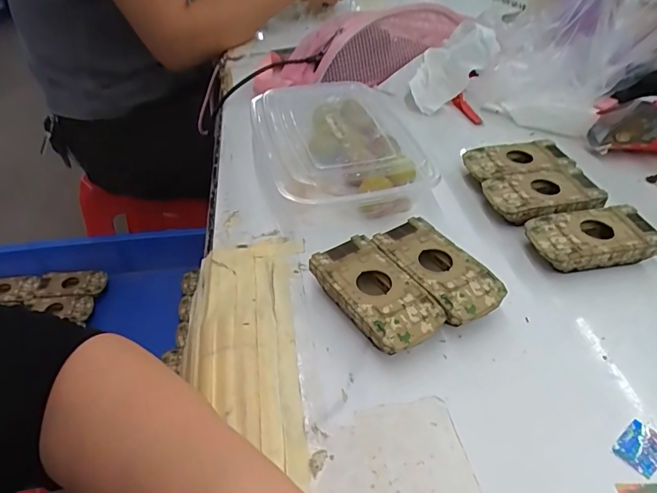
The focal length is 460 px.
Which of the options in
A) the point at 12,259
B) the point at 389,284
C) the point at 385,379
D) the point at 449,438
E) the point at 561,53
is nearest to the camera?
the point at 449,438

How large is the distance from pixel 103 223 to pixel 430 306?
94.5 centimetres

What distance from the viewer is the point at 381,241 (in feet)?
1.149

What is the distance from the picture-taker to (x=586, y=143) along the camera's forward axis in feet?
1.672

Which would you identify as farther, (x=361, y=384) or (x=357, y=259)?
(x=357, y=259)

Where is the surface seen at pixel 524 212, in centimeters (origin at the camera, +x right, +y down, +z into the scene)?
(16.4, -2.8, 38.7)

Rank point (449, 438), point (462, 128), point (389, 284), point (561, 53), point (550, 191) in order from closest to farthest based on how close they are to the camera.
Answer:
point (449, 438)
point (389, 284)
point (550, 191)
point (561, 53)
point (462, 128)

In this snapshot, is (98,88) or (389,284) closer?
(389,284)

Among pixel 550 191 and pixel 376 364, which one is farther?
pixel 550 191

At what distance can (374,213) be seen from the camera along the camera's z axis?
40.4 centimetres

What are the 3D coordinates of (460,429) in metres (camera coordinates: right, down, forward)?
(0.077, 0.106, 0.269)

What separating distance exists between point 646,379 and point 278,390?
232 millimetres

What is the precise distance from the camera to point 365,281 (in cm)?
32.7

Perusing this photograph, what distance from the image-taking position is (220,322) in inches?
12.35

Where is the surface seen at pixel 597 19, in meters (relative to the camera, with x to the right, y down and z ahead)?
(0.264, -0.222, 0.454)

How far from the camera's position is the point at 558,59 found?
0.471 meters

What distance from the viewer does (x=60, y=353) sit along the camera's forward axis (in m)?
0.275

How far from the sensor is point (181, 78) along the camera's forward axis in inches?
30.02

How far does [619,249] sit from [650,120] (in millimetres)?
271

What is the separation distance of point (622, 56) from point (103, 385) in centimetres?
56.5

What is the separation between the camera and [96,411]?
235 mm

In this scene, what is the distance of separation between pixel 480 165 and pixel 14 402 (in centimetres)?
40.0

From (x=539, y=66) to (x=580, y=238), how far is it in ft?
0.711
